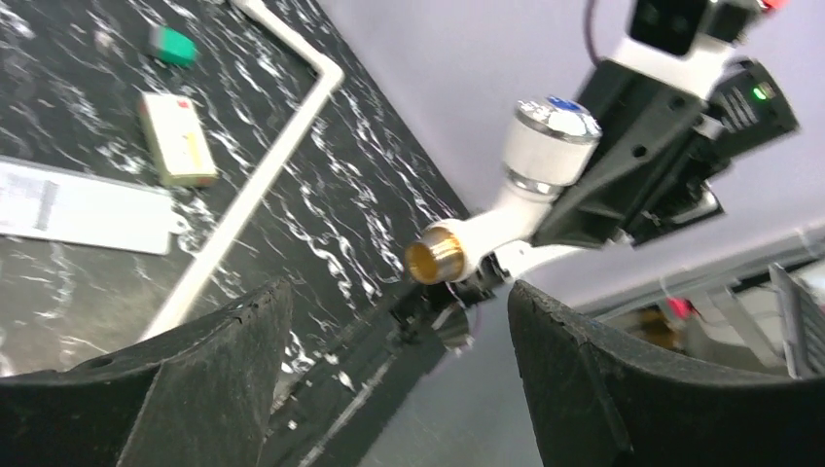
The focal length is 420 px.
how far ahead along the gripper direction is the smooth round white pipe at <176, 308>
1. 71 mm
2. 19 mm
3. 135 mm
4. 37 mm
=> 3
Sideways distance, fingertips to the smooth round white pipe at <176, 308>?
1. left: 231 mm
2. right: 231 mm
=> 1
